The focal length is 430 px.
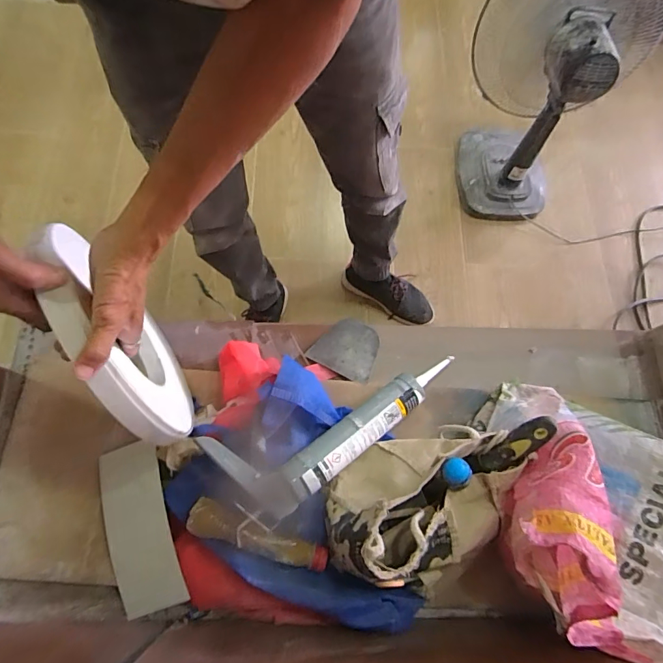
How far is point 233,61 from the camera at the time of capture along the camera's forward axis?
325 mm

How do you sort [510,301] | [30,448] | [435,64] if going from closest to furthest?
1. [30,448]
2. [510,301]
3. [435,64]

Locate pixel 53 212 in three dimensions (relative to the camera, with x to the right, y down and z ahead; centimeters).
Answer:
(-79.0, -33.9, 123.0)

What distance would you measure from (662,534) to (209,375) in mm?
645

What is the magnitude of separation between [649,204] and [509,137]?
0.496m

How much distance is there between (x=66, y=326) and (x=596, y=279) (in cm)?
132.0

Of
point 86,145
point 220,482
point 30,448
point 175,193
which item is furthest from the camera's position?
point 86,145

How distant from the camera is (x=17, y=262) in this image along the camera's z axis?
1.161ft

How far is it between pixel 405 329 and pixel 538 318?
2.116 ft

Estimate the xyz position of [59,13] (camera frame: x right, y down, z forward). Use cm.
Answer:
(-90.7, -106.2, 144.6)

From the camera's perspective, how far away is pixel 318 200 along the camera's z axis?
4.213 ft

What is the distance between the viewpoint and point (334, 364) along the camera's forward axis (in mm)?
693

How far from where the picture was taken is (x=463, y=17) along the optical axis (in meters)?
1.579

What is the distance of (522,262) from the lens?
1.261m

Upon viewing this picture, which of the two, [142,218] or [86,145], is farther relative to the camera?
[86,145]

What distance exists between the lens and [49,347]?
0.676 m

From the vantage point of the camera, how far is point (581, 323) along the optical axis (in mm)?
1195

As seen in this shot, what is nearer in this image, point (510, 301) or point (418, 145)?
point (510, 301)

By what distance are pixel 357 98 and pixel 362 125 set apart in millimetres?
39

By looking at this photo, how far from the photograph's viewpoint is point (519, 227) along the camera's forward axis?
4.206 ft

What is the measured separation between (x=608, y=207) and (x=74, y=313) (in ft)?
4.898

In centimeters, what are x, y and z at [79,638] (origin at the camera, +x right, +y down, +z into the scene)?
(-29.4, 35.9, 50.6)

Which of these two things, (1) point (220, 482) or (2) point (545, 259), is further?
(2) point (545, 259)
